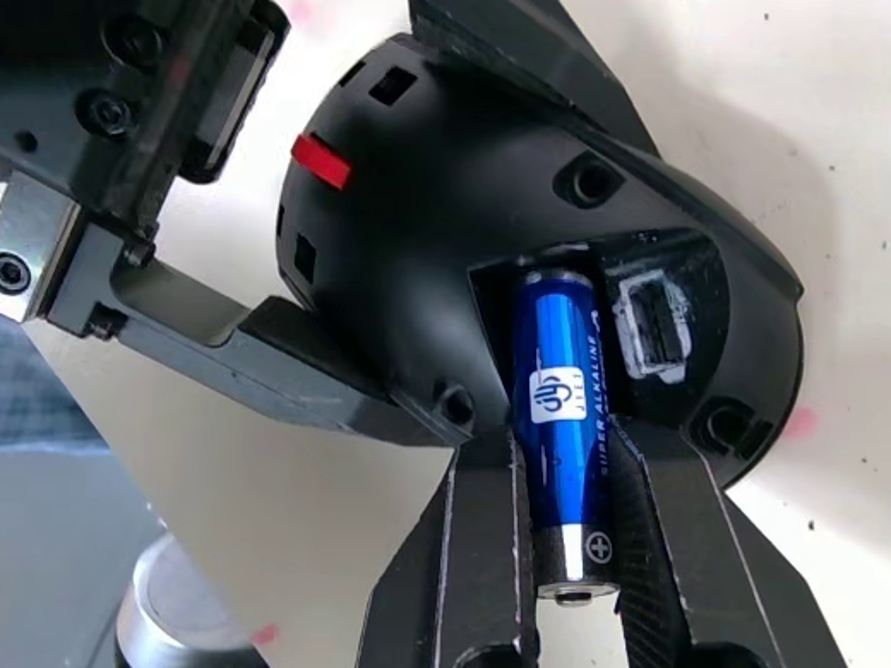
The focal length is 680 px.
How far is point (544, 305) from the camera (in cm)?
10.2
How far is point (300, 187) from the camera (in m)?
0.124
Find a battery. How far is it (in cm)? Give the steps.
Pixel: (561, 406)
Edge pixels: (552, 269), (570, 604)
Size in pixels = sqrt((570 - 552)^2 + (604 - 269)^2) = 335 px
Real size ≈ 4.9 cm
Distance = focal length * real size / size in pixels = 680 * 4.9 / 335 = 9.9 cm
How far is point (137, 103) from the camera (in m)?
0.092
